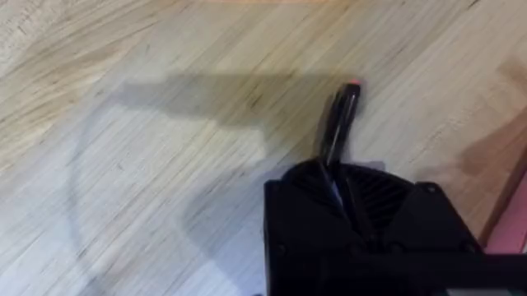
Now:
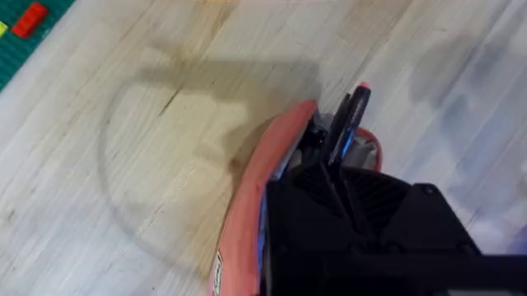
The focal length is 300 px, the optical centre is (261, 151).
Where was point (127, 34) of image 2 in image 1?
out of view
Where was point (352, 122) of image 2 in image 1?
moved
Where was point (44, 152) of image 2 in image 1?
[315, 27]
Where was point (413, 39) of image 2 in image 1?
out of view
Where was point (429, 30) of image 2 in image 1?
out of view
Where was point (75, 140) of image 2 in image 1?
[356, 19]
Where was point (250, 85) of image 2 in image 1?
out of view
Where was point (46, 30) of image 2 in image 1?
out of view
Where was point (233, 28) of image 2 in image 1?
out of view
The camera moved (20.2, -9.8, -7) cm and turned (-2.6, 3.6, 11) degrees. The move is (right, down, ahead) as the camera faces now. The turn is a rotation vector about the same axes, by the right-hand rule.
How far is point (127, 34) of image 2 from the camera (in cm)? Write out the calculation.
In image 1: out of view, so can't triangulate
Depth by eye ≈ 27.3 cm
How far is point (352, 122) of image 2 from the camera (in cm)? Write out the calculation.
In image 1: it moved, so can't triangulate
Depth by eye ≈ 20.2 cm
